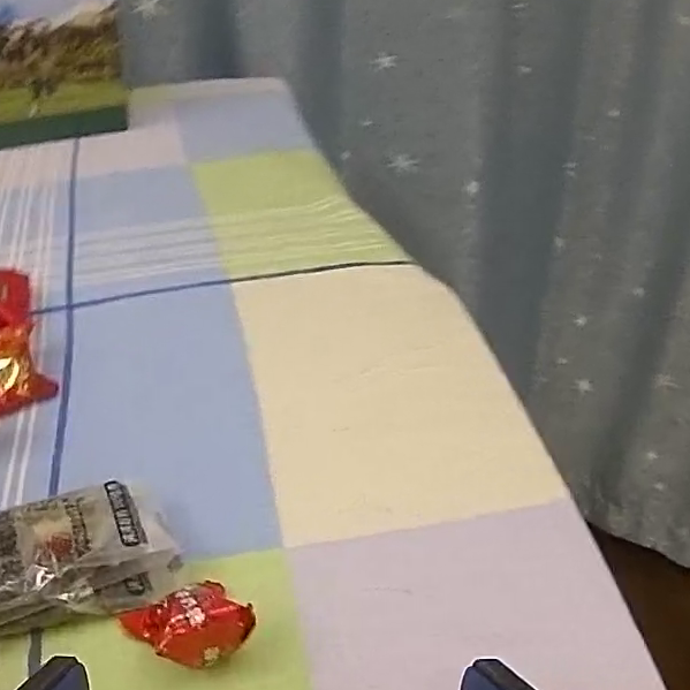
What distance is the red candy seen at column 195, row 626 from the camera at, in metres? 0.220 m
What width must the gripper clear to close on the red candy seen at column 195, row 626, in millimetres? 28 mm
